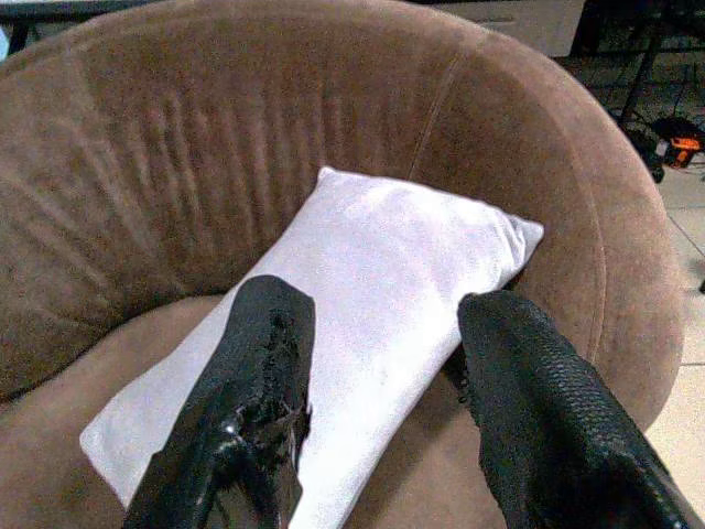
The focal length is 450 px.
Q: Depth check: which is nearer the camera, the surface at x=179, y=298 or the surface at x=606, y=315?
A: the surface at x=606, y=315
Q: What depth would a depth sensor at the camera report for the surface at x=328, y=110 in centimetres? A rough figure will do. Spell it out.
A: fifty-two centimetres
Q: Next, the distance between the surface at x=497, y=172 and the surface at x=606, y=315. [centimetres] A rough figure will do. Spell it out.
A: seventeen centimetres
